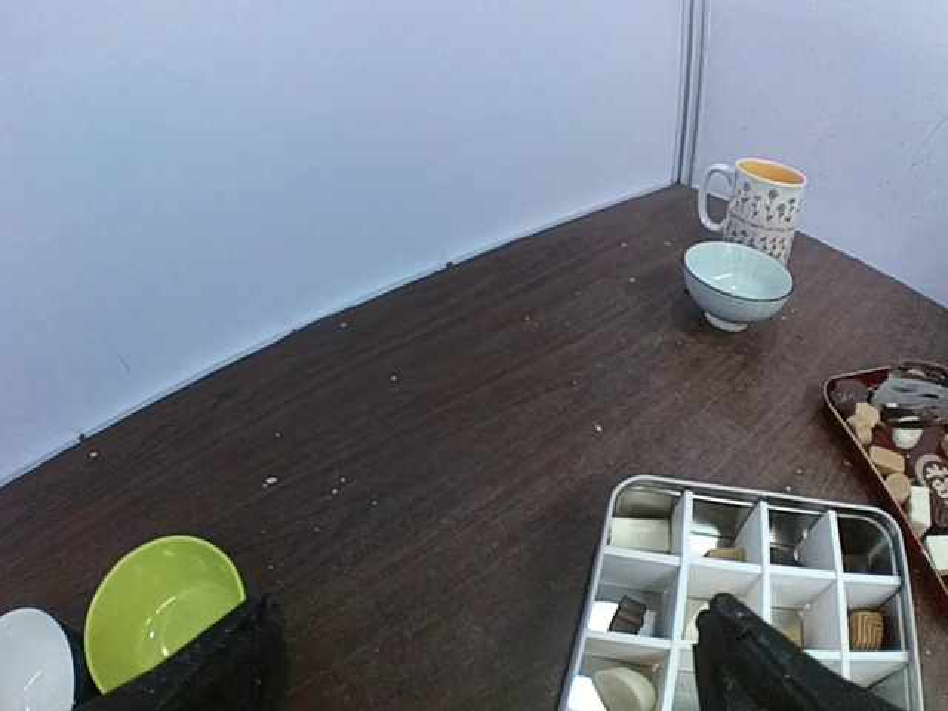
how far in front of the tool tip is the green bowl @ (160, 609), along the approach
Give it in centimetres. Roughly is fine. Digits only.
10
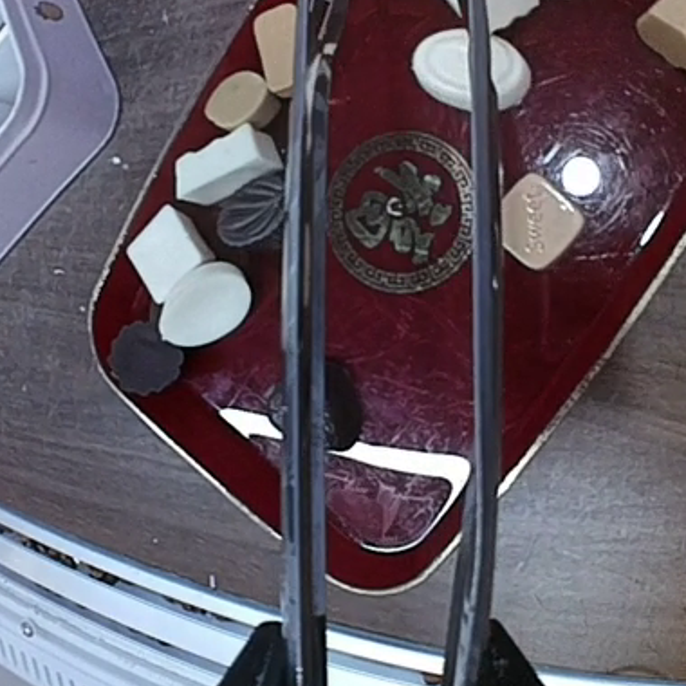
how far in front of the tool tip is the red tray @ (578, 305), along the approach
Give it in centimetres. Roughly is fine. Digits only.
11
